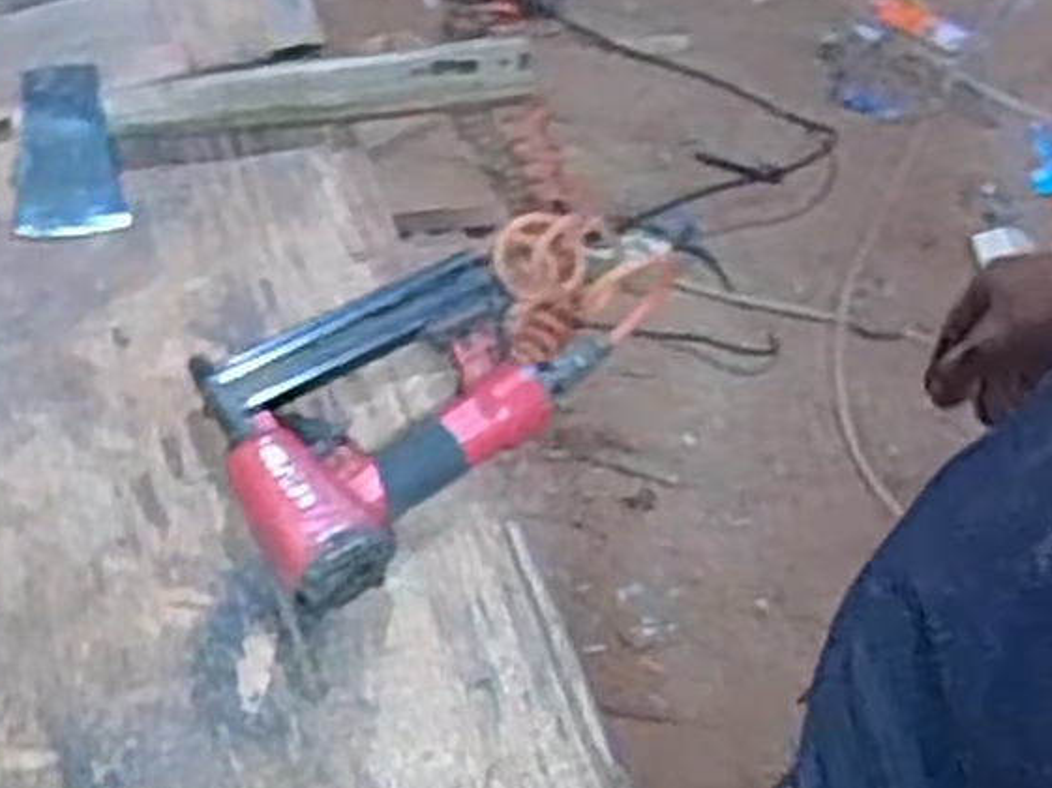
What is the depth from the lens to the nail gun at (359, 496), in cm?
89.8
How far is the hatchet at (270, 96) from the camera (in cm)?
99.5
